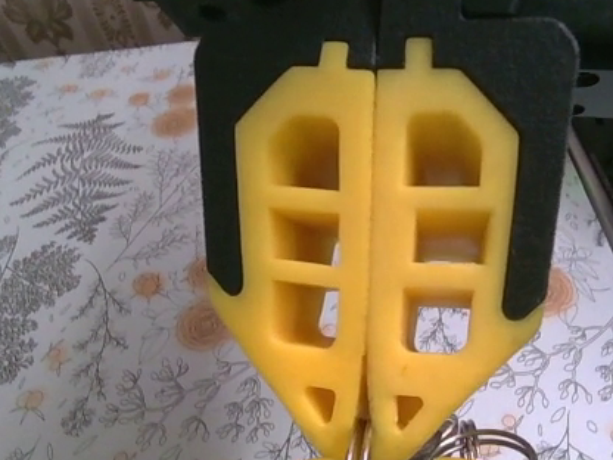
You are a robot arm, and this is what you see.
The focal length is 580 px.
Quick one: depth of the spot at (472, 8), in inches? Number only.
2.9
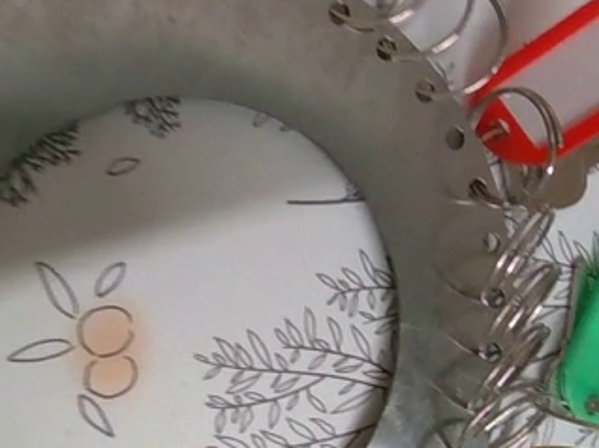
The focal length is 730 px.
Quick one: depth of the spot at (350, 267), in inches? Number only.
5.7
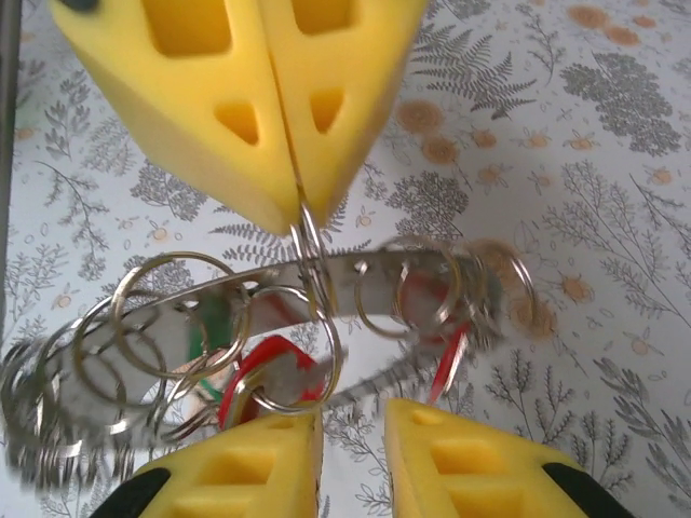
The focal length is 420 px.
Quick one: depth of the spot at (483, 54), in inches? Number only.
15.6
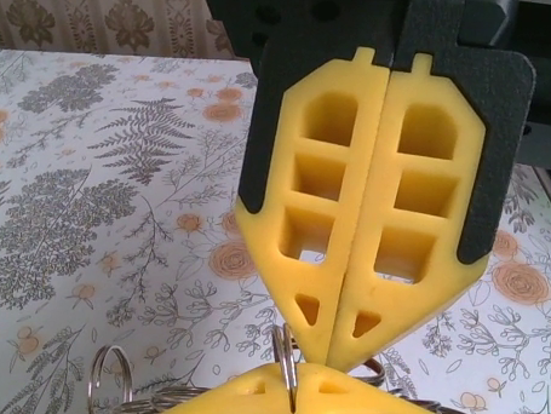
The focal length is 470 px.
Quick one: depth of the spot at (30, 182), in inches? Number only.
16.3
